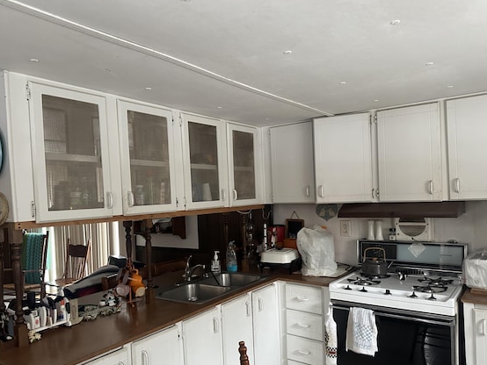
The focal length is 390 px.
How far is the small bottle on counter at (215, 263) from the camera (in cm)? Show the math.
Endpoints: (215, 250), (215, 274)
Physical size ≈ 19.8 cm
Apparent size = 274 - 250 = 24 px
Distance = focal length × physical size / apparent size = 390 × 19.8 / 24 = 321.8 cm
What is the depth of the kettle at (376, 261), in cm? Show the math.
Endpoints: (375, 246), (375, 277)
Physical size ≈ 24.0 cm
Apparent size = 277 - 246 = 31 px
Distance = focal length × physical size / apparent size = 390 × 24.0 / 31 = 301.9 cm
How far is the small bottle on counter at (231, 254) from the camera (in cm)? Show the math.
Endpoints: (231, 240), (232, 272)
Physical size ≈ 27.5 cm
Apparent size = √((232 - 231)² + (272 - 240)²) = 32 px
Distance = focal length × physical size / apparent size = 390 × 27.5 / 32 = 335.2 cm
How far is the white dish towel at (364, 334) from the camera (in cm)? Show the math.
Endpoints: (361, 307), (361, 354)
Physical size ≈ 31.8 cm
Apparent size = 354 - 307 = 47 px
Distance = focal length × physical size / apparent size = 390 × 31.8 / 47 = 263.9 cm
